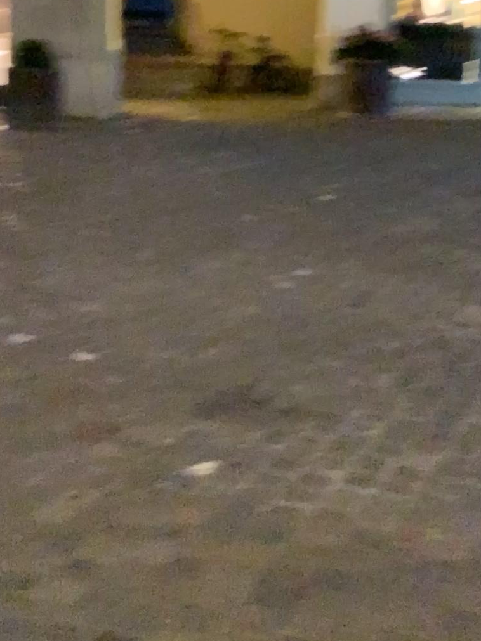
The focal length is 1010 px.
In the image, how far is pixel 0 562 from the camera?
8.00ft

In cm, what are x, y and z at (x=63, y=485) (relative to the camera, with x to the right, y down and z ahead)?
(-47, 44, 277)

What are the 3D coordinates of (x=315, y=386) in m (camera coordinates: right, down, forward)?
(0.26, 0.23, 3.52)

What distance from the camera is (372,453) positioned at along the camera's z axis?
3026 millimetres

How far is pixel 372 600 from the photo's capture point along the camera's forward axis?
2318mm

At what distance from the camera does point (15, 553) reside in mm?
2474

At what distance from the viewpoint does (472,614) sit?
2.28 metres

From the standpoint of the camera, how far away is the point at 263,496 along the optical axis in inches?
109

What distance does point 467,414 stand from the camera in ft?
10.9

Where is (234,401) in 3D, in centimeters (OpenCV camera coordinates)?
(-2, 26, 337)

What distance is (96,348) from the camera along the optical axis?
3780 mm

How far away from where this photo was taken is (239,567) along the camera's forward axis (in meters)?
2.43
